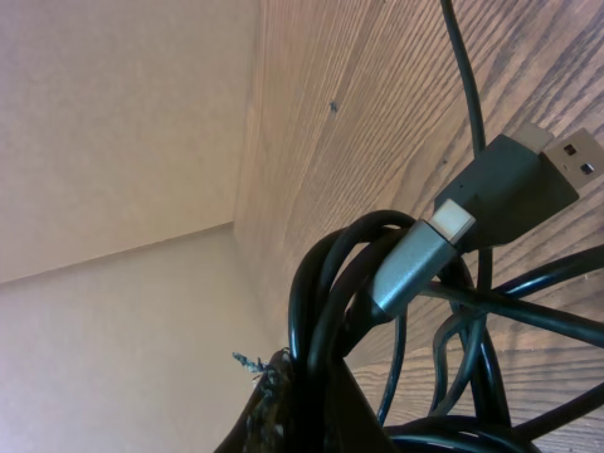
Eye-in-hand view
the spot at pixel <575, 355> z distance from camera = 8 inches.
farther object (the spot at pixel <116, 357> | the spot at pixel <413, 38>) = The spot at pixel <116, 357>.
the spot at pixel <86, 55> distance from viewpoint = 16 inches.
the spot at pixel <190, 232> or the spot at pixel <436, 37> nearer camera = The spot at pixel <436, 37>.
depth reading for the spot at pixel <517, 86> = 7 inches.
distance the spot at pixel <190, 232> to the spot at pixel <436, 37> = 31 inches.
